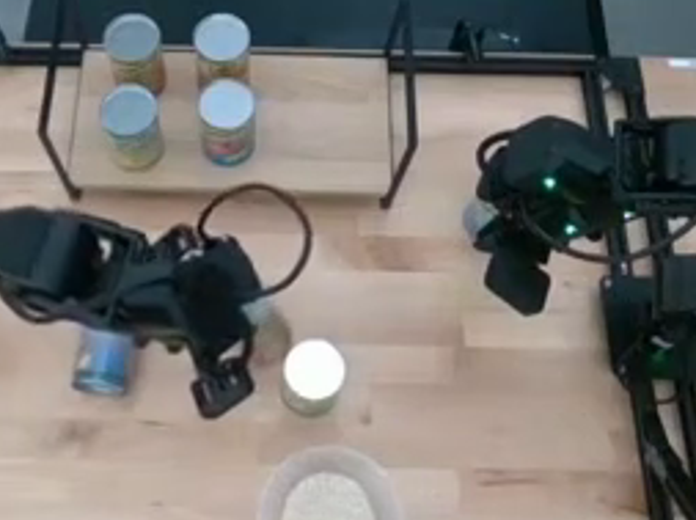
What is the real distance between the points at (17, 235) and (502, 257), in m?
0.43
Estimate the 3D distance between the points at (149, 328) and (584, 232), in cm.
40.3
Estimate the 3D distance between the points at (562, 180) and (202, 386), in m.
0.35
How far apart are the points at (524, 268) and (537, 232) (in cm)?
4.1
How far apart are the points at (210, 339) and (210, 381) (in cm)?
4.9
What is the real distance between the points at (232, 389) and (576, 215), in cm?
34.1
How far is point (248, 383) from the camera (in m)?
0.74
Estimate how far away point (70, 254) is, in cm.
65.8
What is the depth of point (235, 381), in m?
0.74
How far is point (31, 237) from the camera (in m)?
0.66
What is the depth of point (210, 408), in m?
0.74
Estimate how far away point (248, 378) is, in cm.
74.6
